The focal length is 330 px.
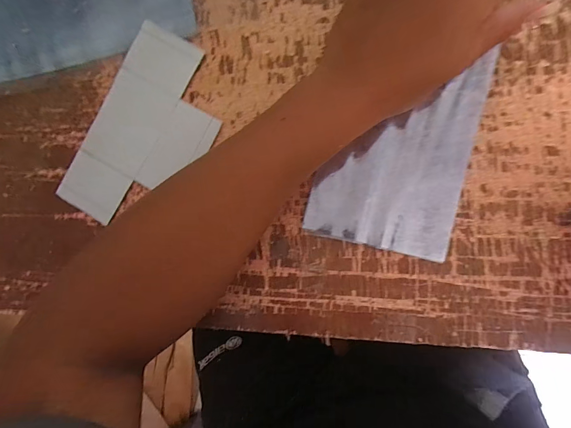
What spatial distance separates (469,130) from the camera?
0.241m

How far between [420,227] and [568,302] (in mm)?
110

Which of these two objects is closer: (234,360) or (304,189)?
(304,189)

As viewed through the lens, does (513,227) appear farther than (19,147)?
No

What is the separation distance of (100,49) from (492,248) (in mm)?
354

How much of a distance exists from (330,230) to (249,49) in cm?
16.6

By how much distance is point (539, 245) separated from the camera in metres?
0.234

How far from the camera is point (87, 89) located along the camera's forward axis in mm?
294

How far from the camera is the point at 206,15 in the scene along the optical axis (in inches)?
11.22

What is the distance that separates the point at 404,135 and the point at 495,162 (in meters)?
0.069

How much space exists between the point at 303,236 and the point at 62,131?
23.4 centimetres

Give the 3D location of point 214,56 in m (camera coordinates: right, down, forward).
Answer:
(-0.061, -0.135, 0.282)

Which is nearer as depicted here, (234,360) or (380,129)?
(380,129)

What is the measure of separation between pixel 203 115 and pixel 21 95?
17.7cm

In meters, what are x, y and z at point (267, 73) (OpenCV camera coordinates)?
(-0.015, -0.117, 0.275)

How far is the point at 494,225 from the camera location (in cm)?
24.0

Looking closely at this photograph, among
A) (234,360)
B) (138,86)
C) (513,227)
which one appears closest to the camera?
(513,227)

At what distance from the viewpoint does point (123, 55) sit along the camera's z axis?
0.936 ft

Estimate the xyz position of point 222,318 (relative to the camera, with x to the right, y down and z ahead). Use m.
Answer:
(-0.050, 0.083, 0.262)

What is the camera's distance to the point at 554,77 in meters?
0.243

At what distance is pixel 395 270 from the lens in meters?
0.248

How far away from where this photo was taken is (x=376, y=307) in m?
0.248

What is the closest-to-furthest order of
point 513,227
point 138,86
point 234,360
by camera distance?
point 513,227, point 138,86, point 234,360
